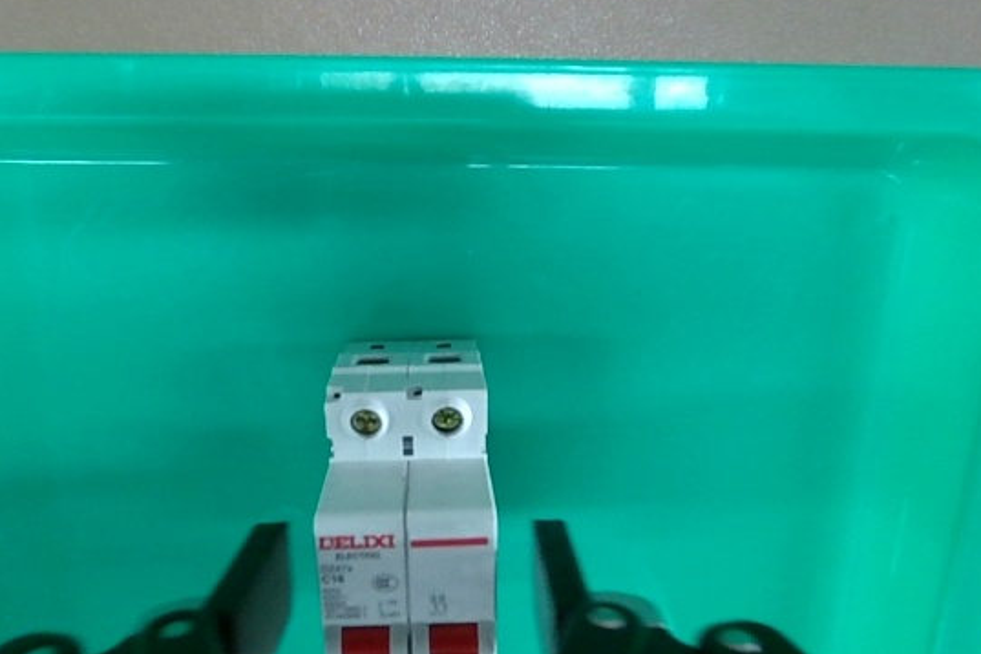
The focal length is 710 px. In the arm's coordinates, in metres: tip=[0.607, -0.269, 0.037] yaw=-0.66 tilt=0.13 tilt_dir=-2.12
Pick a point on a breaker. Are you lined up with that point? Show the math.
Breaker: at (404, 523)
Spot straight below the gripper: (408, 554)
Gap right in the image ≈ 0.001 m
Gap up in the image ≈ 0.022 m
Image right, in the arm's axes = (cos(yaw), sin(yaw)) = (cos(-0.66), sin(-0.66)) = (0.790, -0.613)
Image up, in the arm's axes = (-sin(yaw), cos(yaw)) = (0.613, 0.790)
Move = gap right × image right + gap up × image up = 0.001 × (0.790, -0.613) + 0.022 × (0.613, 0.790) = (0.014, 0.017) m
Goal = tip + move = (0.607, -0.269) + (0.014, 0.017) = (0.621, -0.252) m
Length of the move = √(0.014² + 0.017²) = 0.022 m
Lined up (within 0.02 m)? 0.022 ≥ 0.02, so no
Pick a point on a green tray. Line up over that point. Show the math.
Green tray: at (740, 285)
Spot straight below the gripper: (408, 554)
Gap right in the image ≈ 0.089 m
Gap up in the image ≈ 0.054 m
Image right, in the arm's axes = (cos(yaw), sin(yaw)) = (cos(-0.66), sin(-0.66)) = (0.790, -0.613)
Image up, in the arm's axes = (-sin(yaw), cos(yaw)) = (0.613, 0.790)
Move = gap right × image right + gap up × image up = 0.089 × (0.790, -0.613) + 0.054 × (0.613, 0.790) = (0.103, -0.012) m
Goal = tip + move = (0.607, -0.269) + (0.103, -0.012) = (0.710, -0.281) m
Length of the move = √(0.103² + (-0.012)²) = 0.104 m
Lined up to begin with (within 0.02 m)? 0.104 ≥ 0.02, so no
